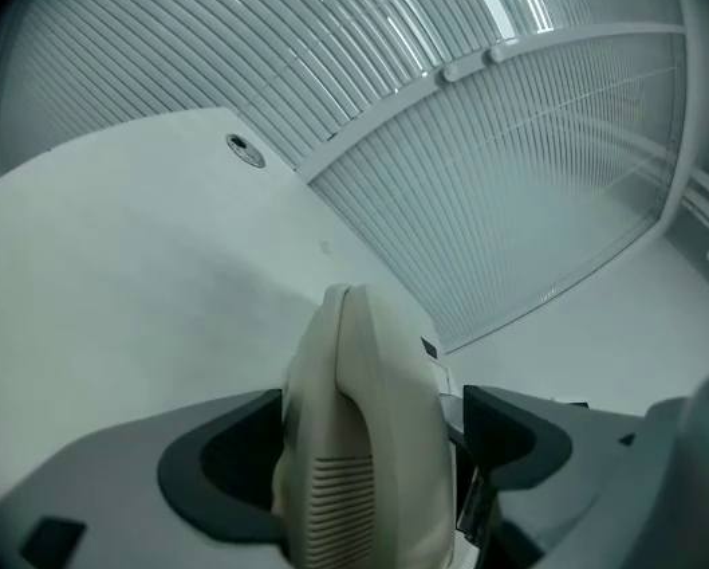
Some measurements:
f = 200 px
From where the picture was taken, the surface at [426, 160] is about 0.369 meters away.
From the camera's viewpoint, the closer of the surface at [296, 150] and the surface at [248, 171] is the surface at [248, 171].
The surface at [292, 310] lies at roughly 0.185 meters from the camera.
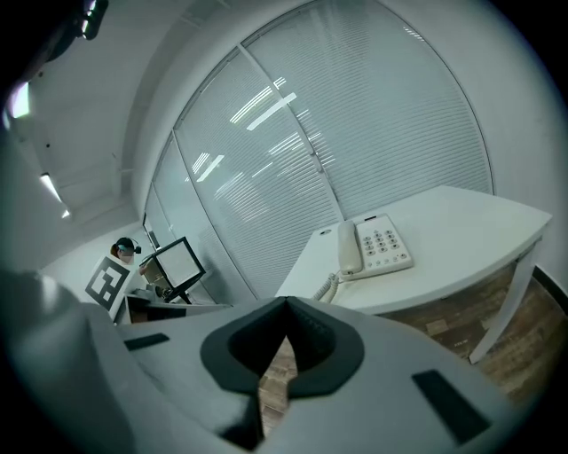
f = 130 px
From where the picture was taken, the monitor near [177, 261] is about 1.162 meters away.
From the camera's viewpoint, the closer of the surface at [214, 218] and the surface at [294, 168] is the surface at [294, 168].
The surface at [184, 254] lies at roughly 1.192 meters from the camera.
